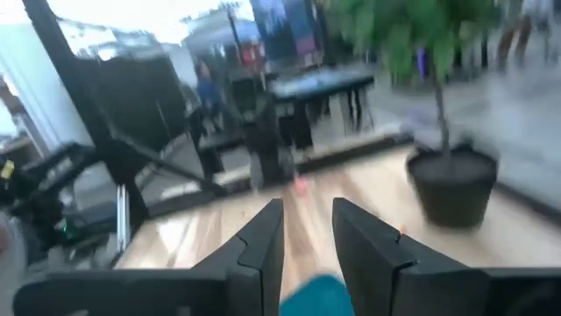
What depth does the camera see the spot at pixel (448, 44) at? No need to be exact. 12 in
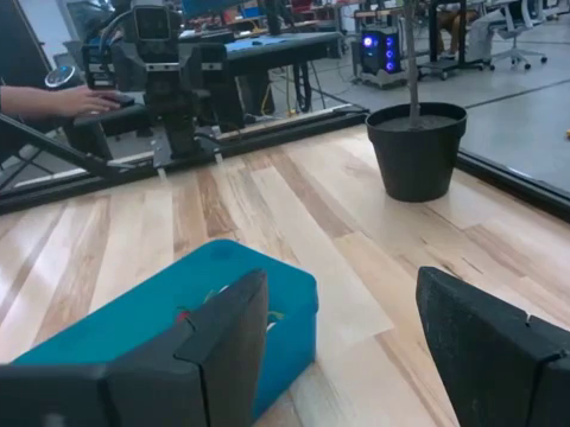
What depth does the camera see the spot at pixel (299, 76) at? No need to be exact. 64 in
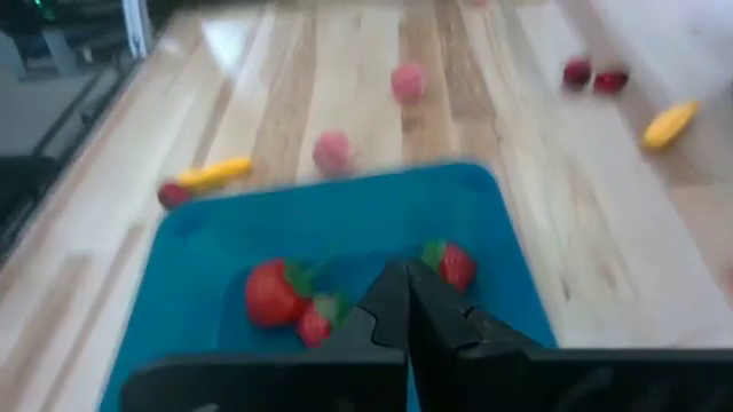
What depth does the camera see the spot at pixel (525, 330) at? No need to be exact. 7 in
